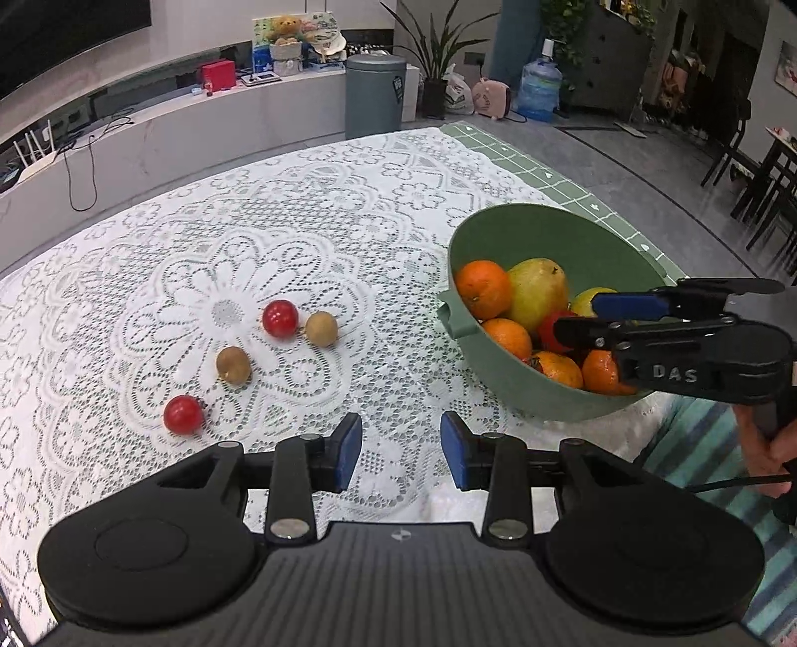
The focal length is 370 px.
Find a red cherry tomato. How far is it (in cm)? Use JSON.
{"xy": [280, 315], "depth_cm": 27.8}
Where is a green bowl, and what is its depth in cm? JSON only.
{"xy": [507, 234], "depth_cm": 30.8}
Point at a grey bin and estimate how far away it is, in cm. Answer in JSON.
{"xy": [374, 79], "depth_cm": 121.9}
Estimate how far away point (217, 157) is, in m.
1.284
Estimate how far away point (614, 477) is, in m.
0.074
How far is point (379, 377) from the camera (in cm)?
27.8
